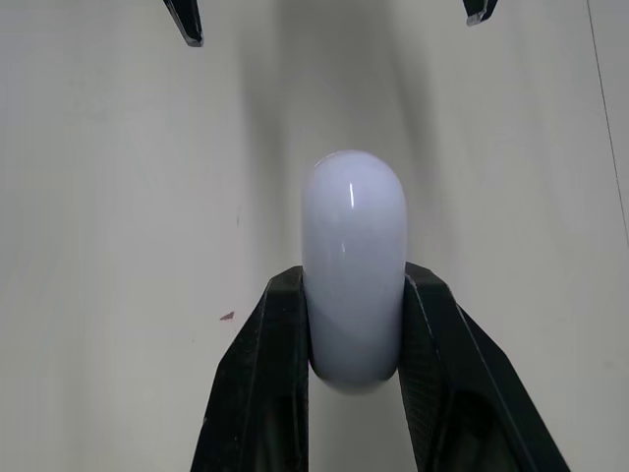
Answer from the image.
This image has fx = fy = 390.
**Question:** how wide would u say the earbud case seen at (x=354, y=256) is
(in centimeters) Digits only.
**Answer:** 2.0

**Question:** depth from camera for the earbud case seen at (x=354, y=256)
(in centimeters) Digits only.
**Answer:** 7.1

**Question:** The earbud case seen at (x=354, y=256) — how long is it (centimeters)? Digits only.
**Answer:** 4.9

